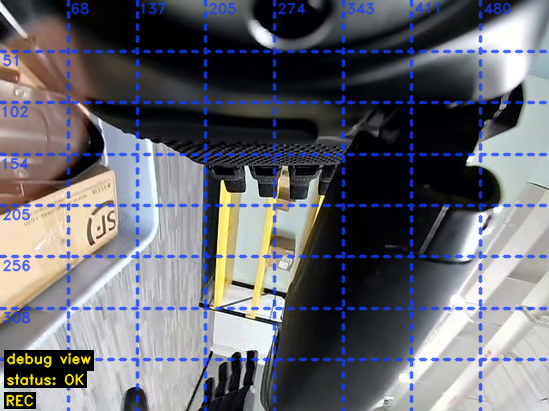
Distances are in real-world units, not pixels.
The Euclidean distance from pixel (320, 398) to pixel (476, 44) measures 9.8 cm.
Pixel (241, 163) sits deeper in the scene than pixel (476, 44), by 5.7 cm.
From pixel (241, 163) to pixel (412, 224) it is 6.3 cm.
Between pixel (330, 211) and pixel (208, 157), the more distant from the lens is pixel (208, 157).
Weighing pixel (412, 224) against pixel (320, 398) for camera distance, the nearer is pixel (412, 224).
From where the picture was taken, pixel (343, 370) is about 7.6 cm away.
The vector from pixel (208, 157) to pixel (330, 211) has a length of 5.1 cm.
